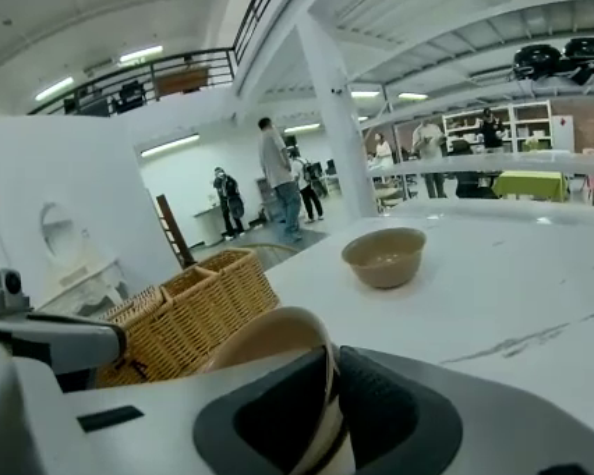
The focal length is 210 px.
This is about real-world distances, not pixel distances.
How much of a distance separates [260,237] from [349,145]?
2726 millimetres

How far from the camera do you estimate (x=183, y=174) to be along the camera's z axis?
4347 millimetres

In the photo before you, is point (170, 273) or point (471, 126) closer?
point (170, 273)

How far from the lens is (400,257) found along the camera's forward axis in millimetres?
289

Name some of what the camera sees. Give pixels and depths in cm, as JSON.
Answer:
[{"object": "two-part wicker basket", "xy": [191, 305], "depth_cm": 24.3}]

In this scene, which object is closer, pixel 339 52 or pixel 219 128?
pixel 339 52

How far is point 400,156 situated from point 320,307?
2206mm

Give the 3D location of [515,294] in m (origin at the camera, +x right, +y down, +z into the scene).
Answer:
(0.223, 0.059, 0.142)

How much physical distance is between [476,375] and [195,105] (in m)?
4.553

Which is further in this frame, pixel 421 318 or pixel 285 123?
pixel 285 123

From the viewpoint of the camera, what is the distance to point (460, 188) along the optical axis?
214.8 centimetres

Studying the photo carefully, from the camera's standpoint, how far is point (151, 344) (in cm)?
20.9

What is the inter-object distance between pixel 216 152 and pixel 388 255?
16.636 feet

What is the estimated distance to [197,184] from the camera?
448.3 cm

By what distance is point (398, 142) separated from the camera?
193.2 cm

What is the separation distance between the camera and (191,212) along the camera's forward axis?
4.488 metres

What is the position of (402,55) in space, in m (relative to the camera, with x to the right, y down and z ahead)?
(0.670, -1.295, 1.080)

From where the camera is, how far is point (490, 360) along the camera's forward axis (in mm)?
108
